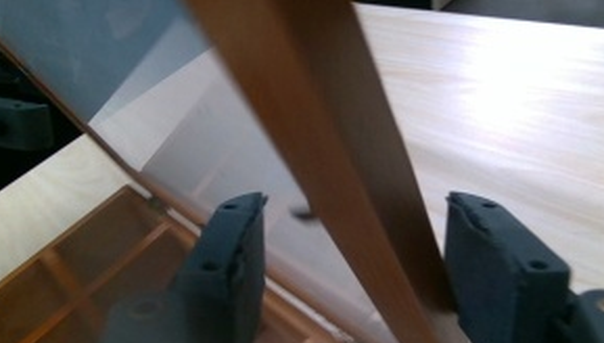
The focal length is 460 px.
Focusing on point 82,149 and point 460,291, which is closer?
point 460,291

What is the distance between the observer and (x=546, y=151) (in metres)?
0.286

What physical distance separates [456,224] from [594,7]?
186.9cm

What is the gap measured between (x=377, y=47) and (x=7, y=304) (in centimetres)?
37.4

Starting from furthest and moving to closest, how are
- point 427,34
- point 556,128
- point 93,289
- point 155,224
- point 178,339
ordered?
1. point 427,34
2. point 556,128
3. point 155,224
4. point 93,289
5. point 178,339

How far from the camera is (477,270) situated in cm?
8.2

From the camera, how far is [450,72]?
385 millimetres

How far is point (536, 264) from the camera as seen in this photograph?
7.1 cm

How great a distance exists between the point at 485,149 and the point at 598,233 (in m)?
0.092

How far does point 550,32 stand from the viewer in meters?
0.385

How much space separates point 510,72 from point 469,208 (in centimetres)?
31.0

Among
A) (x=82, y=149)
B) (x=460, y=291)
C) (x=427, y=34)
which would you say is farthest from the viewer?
(x=82, y=149)

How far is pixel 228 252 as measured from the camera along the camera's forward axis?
75 millimetres

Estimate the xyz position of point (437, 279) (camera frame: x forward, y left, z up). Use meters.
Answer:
(0.087, -0.027, -0.021)

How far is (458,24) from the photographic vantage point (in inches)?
17.45

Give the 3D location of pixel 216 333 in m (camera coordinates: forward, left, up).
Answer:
(0.071, 0.014, -0.026)

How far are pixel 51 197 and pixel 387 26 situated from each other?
14.86 inches

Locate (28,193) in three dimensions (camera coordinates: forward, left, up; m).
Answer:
(0.461, 0.274, -0.022)

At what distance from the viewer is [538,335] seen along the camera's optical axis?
7.1cm

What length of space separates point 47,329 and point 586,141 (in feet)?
1.110

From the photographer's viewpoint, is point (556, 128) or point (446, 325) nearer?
point (446, 325)

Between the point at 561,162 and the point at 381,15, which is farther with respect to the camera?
the point at 381,15

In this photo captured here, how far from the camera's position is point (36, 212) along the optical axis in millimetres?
429
